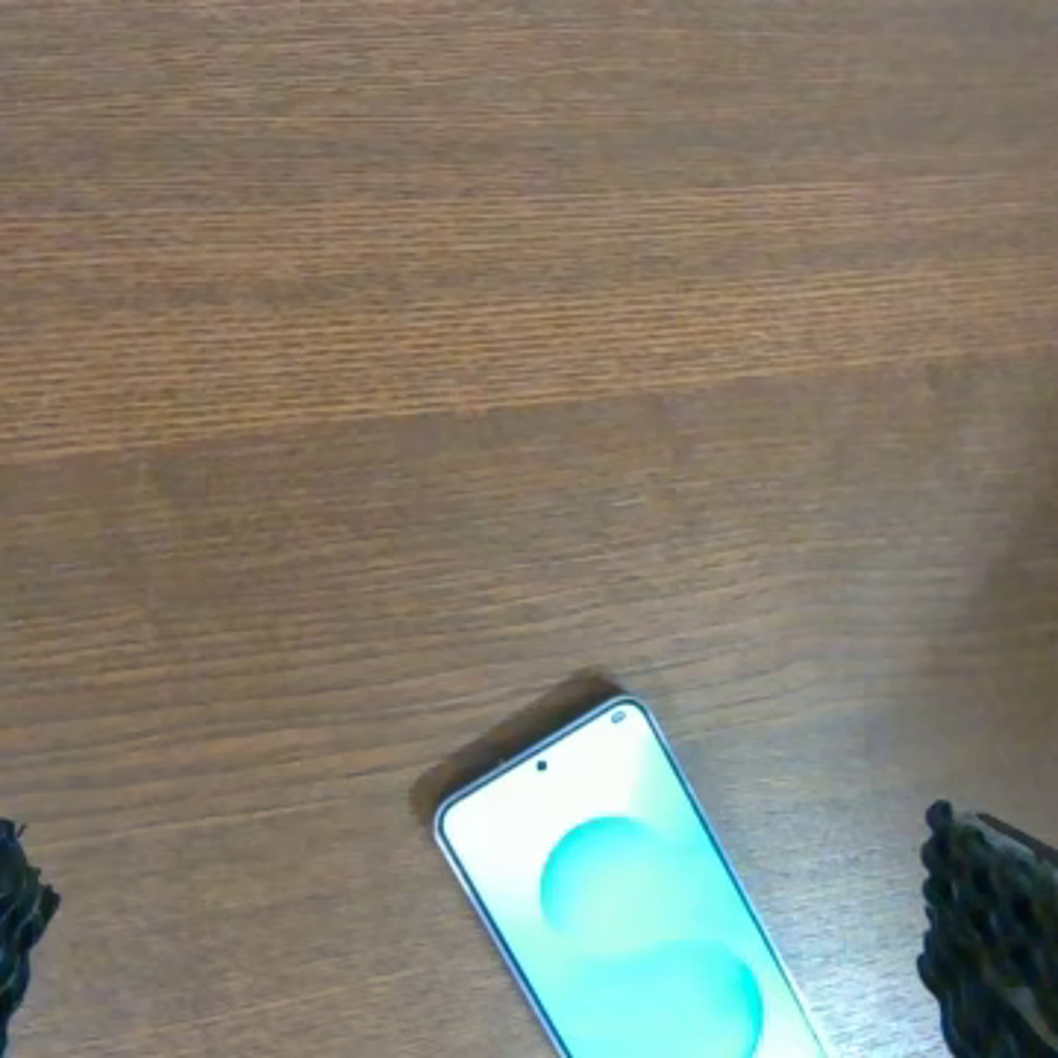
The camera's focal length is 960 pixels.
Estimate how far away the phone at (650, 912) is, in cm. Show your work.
Actual span ≈ 6.8 cm
Edge pixels: (522, 980), (730, 870)
Span in pixels = √((730 − 522)² + (980 − 870)²) = 235 px
Depth = focal length × actual span ÷ span in pixels = 960 × 6.8 ÷ 235 = 27.8 cm
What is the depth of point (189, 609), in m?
0.26
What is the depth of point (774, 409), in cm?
29.3
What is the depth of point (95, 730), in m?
0.25
